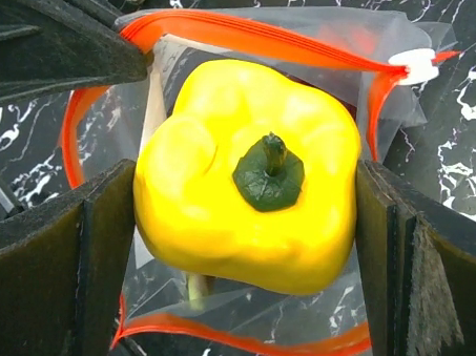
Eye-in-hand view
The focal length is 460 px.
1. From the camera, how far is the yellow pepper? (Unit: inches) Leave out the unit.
5.0
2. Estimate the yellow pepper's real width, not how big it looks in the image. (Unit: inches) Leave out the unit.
2.4
